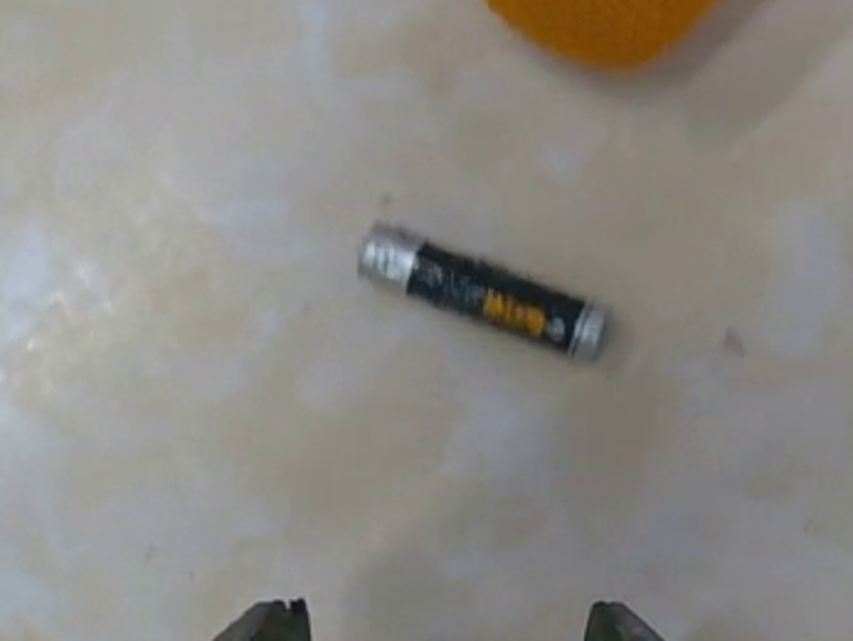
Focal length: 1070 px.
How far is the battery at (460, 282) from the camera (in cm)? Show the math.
Real size ≈ 4.3 cm
Edge pixels: (364, 247), (604, 336)
Apparent size = √((604 - 364)² + (336 - 247)²) = 256 px
Distance = focal length · real size / apparent size = 1070 · 4.3 / 256 = 18.0 cm
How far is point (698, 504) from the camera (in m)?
0.178
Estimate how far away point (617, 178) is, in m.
0.182
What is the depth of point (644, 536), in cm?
17.9
